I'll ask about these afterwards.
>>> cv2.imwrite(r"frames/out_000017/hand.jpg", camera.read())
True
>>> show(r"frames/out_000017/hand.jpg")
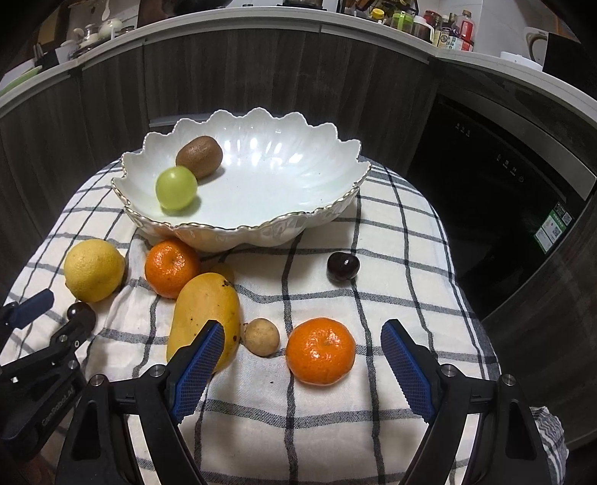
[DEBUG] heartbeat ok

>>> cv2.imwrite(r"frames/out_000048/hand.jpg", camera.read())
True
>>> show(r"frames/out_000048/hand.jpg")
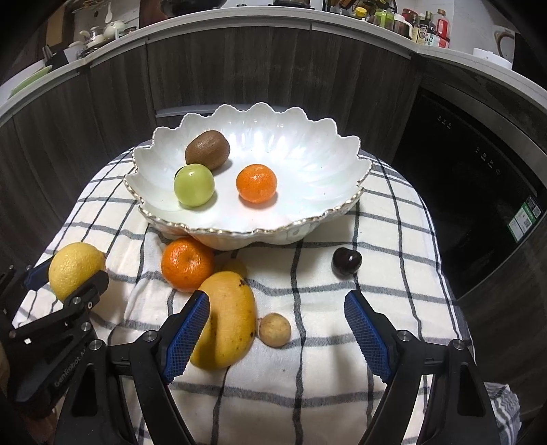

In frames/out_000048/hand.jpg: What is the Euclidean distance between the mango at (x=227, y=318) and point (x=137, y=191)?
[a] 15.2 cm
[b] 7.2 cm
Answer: [a] 15.2 cm
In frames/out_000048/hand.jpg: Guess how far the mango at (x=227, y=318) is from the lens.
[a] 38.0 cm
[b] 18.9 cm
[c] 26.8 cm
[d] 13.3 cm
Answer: [d] 13.3 cm
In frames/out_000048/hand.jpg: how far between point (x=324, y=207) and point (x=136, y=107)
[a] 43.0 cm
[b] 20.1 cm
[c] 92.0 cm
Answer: [c] 92.0 cm
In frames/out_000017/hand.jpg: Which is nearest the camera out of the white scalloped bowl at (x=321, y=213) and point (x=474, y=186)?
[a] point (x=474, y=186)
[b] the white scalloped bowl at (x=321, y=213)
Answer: [b] the white scalloped bowl at (x=321, y=213)
